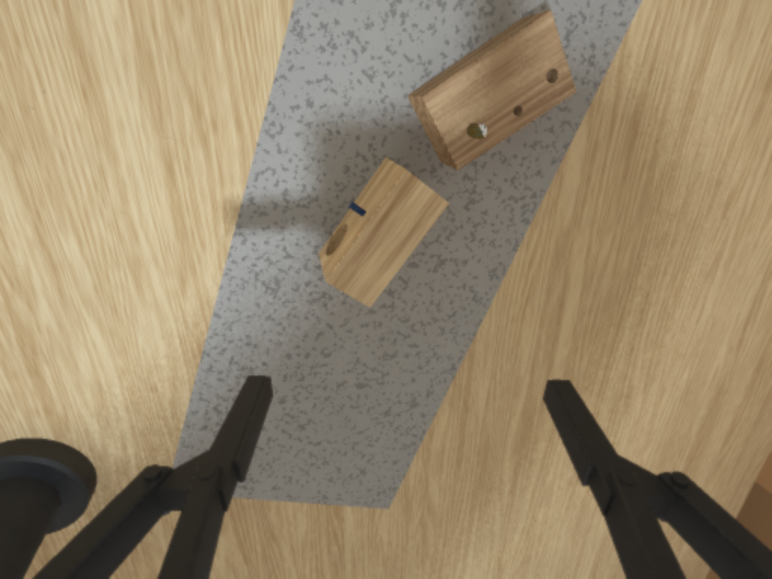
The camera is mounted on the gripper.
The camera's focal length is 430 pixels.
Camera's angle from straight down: 28°
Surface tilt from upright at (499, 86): 90°
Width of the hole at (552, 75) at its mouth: 0.9 centimeters
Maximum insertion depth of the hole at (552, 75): 0.8 centimeters
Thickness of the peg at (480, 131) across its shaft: 0.9 centimeters
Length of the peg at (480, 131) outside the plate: 1.1 centimeters
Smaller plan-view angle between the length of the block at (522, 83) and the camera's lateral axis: 31°
